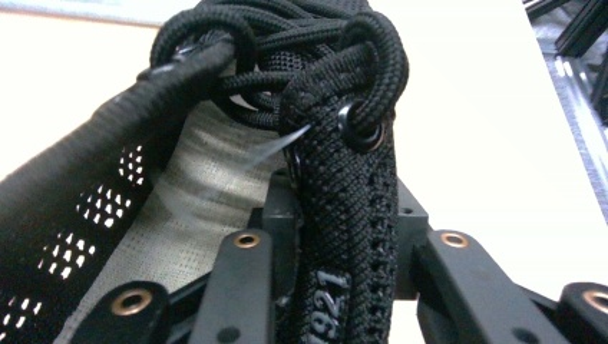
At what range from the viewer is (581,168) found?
0.16 meters

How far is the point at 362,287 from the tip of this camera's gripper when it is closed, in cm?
4.5

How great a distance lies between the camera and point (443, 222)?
147 millimetres

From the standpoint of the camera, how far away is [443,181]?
0.16 meters

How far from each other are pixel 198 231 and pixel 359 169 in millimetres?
102

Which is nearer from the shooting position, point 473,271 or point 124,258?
point 473,271

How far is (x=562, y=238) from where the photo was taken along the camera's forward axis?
14.3 cm

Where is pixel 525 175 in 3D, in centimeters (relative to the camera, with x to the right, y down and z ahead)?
(11.6, 0.1, 16.0)

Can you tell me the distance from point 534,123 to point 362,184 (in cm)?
16.4

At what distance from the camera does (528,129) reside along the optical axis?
0.579ft

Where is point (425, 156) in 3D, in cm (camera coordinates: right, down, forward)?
(6.6, -0.9, 16.7)

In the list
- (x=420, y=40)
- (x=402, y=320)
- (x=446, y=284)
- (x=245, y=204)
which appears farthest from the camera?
(x=420, y=40)

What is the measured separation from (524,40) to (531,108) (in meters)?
0.07

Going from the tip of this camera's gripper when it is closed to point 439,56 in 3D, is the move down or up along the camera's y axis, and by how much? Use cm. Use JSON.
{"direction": "up", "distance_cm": 8.7}

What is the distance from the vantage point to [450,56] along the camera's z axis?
0.691ft

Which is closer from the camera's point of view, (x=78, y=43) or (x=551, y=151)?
(x=551, y=151)

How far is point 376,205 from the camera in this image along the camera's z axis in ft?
0.24

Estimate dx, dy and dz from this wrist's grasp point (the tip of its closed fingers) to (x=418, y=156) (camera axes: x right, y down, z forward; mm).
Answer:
(53, -17, 55)

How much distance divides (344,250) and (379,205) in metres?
0.01

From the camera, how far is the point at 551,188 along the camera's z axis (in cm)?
15.6

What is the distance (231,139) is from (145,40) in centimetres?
13.3

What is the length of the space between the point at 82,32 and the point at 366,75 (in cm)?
26.0

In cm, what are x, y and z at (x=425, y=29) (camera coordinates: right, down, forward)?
(9.0, -10.6, 22.8)

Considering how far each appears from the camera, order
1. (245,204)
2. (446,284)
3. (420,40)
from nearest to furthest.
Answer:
(446,284) < (245,204) < (420,40)

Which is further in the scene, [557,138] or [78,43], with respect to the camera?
[78,43]

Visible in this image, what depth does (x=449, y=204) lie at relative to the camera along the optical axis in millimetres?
152

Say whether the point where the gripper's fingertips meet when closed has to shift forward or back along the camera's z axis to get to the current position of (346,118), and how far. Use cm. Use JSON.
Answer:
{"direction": "back", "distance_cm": 4.1}
